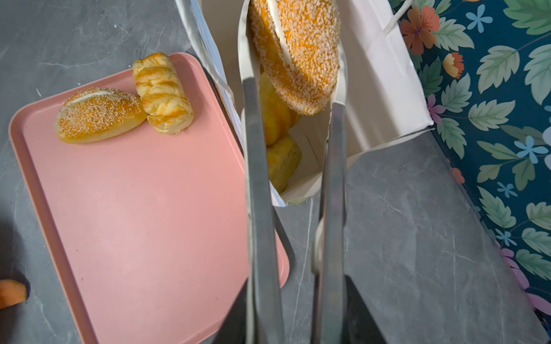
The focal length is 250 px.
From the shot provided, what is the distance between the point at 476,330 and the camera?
1.355 ft

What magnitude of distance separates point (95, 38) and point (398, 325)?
2.120 feet

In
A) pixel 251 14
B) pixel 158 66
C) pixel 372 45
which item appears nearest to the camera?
pixel 251 14

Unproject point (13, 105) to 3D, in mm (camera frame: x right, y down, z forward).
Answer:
(-373, -92, 382)

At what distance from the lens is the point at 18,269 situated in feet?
1.192

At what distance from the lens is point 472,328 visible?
413 millimetres

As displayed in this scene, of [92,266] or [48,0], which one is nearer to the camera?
[92,266]

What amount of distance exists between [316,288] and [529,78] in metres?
0.404

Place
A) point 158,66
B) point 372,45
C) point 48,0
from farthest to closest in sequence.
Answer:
1. point 48,0
2. point 158,66
3. point 372,45

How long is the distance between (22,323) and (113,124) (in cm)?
25.5

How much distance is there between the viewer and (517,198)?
37.6 cm

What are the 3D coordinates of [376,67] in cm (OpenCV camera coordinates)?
(8.2, -7.9, 18.7)

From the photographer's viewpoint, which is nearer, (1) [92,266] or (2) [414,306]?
(1) [92,266]

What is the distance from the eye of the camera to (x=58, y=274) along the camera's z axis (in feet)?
1.161

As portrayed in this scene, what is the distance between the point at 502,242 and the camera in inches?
17.52

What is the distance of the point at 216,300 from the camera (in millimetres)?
377

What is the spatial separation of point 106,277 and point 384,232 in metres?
0.415

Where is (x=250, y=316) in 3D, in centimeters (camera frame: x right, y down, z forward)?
(-0.6, 3.5, 6.9)

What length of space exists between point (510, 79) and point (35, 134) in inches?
26.26

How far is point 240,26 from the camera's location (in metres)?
0.146

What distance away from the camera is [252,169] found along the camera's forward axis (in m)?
0.084

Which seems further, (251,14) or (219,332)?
(251,14)

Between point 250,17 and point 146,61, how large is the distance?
27.4 cm
